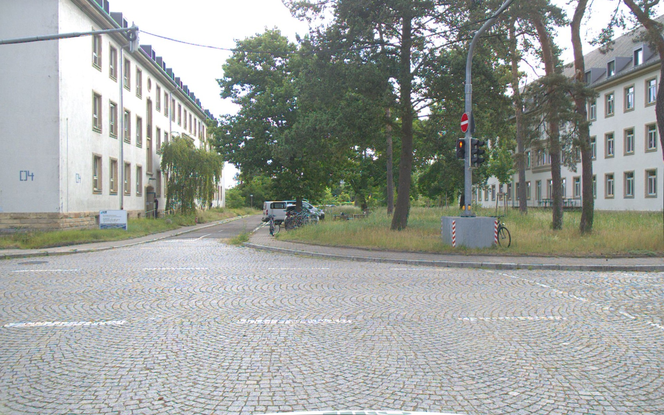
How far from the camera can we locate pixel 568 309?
8.24 metres

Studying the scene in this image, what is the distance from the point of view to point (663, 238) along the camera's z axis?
17333 millimetres

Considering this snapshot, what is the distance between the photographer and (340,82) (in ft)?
77.5

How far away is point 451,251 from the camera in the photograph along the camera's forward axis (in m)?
17.1

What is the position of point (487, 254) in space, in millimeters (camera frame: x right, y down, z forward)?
(4455, 1435, 16640)

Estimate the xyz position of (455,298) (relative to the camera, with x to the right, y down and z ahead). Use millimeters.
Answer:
(1907, 1465, 9042)

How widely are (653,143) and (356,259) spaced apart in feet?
124

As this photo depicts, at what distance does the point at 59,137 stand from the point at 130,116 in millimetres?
12096

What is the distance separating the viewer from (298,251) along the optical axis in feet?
61.2

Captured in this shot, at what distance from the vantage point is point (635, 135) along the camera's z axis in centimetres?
4676

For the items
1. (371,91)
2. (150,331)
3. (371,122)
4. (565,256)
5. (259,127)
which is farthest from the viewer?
(259,127)

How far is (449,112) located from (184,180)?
31.1 meters

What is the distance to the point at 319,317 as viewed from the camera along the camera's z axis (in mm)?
7660

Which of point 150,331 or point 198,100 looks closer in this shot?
point 150,331

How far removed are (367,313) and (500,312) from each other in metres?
1.92

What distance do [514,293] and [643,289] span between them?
2.53m

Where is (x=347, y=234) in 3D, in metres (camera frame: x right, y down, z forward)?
(0.42, 1.21, 23.15)

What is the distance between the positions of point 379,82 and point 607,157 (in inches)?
1400

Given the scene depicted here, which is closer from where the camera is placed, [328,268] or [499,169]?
[328,268]

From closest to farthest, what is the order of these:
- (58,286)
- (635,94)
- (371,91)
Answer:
(58,286) → (371,91) → (635,94)

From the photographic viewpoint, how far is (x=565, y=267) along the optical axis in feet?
47.5

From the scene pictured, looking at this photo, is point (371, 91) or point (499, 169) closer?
point (371, 91)

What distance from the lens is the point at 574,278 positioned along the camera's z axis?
1172 centimetres
